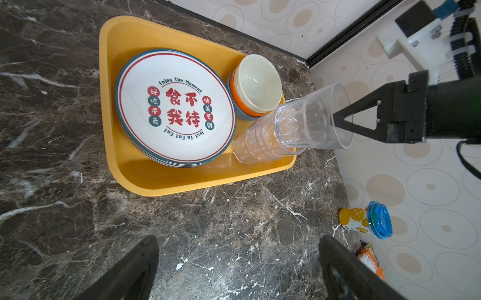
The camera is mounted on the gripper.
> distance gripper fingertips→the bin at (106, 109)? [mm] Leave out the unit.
212
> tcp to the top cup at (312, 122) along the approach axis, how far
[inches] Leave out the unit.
6.2
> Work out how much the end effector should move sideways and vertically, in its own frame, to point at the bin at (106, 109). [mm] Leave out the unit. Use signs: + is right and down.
[-154, -39]
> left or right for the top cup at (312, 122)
right
